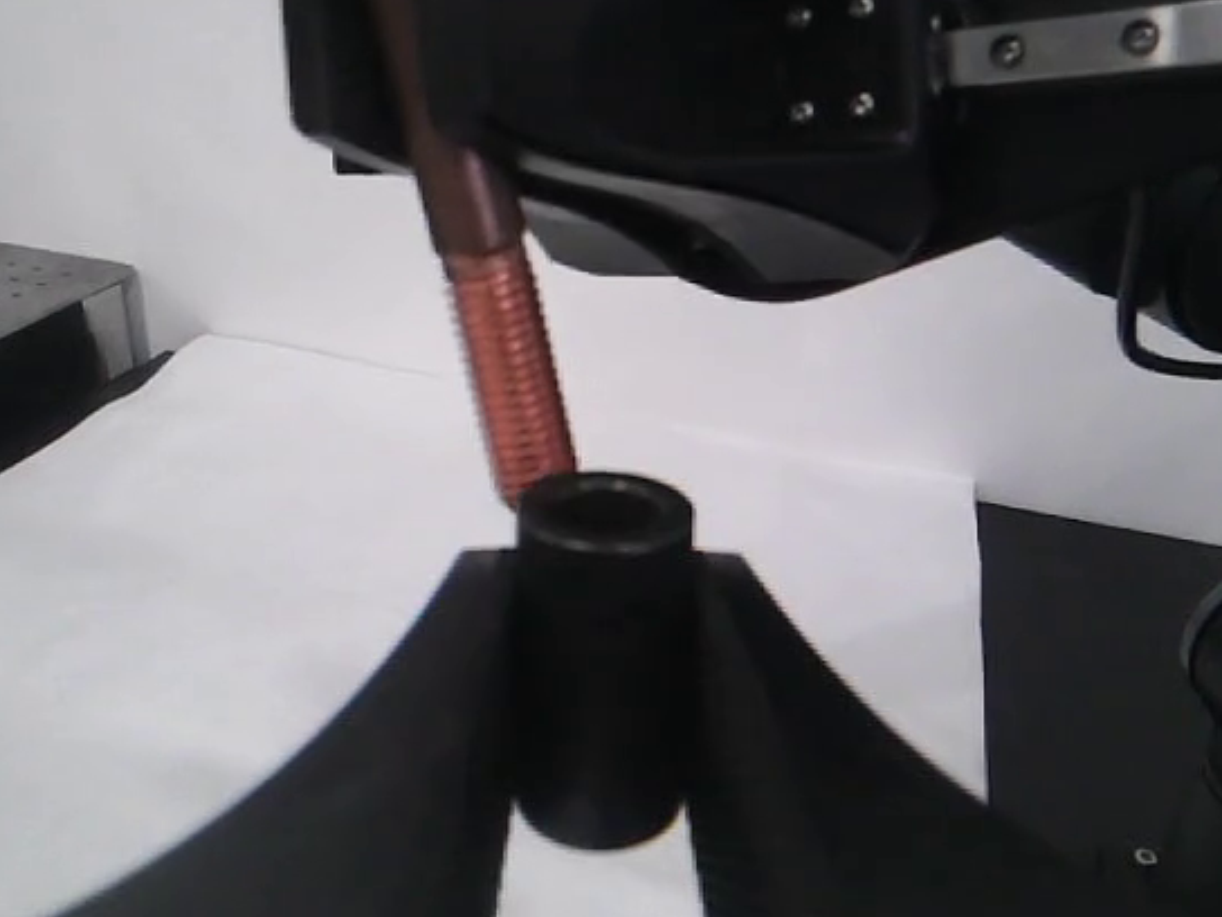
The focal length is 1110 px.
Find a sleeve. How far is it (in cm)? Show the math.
Location: (603, 666)
Edge pixels: (605, 475), (605, 850)
Apparent size = 850 - 475 = 375 px
Actual size: about 3.5 cm
Depth = focal length * actual size / apparent size = 1110 * 3.5 / 375 = 10.4 cm
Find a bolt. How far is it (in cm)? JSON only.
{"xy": [481, 284], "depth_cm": 11.8}
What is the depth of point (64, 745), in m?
0.484
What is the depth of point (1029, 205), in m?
0.153
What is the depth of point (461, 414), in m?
0.738
